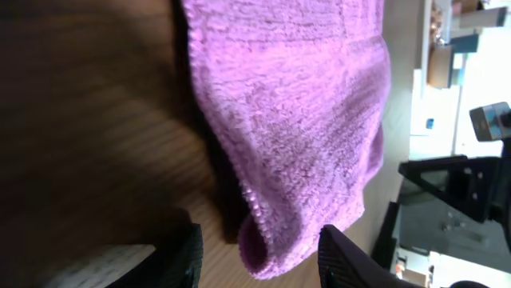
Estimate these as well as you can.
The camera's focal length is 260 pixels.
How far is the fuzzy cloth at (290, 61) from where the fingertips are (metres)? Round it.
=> around 0.09 m
